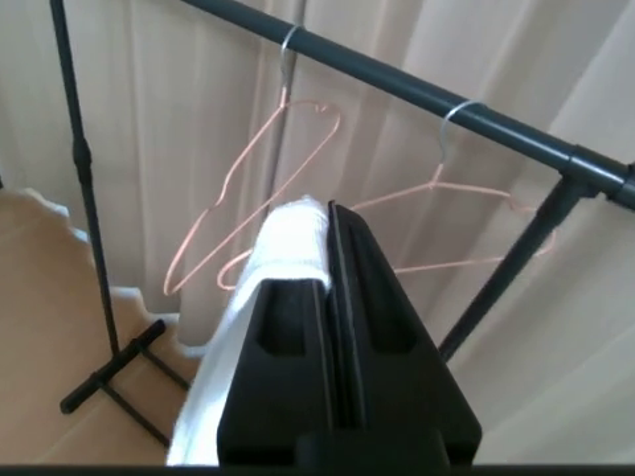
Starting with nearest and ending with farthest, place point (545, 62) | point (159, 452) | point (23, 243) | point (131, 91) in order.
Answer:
1. point (545, 62)
2. point (131, 91)
3. point (159, 452)
4. point (23, 243)

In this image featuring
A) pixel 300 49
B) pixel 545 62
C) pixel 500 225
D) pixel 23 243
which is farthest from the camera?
pixel 23 243

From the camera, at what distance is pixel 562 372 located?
809 millimetres

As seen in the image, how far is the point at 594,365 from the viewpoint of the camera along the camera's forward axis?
0.770 metres

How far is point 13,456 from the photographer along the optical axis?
1115mm

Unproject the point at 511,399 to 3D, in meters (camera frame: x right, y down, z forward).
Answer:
(0.399, 0.335, 0.913)

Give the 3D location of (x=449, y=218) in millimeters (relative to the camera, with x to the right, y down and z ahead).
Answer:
(228, -33, 767)

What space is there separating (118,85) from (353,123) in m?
0.635

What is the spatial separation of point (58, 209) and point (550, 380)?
6.014 ft

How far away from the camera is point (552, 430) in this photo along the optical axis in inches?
35.91

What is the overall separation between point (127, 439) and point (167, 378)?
0.218 m

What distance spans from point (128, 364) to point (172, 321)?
21.3 cm

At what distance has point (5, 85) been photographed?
4.512 ft

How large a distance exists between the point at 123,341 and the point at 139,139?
753 millimetres

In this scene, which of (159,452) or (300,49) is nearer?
(300,49)

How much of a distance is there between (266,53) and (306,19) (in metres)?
0.097

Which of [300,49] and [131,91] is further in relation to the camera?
[131,91]

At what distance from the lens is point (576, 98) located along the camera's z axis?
1.898 feet

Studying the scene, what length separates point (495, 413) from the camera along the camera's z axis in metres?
0.961

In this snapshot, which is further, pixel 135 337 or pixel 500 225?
pixel 135 337

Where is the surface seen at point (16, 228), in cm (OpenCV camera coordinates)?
(-123.9, -4.1, 168.4)

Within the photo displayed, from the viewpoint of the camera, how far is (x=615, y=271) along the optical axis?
26.18 inches

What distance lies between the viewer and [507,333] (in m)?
0.844
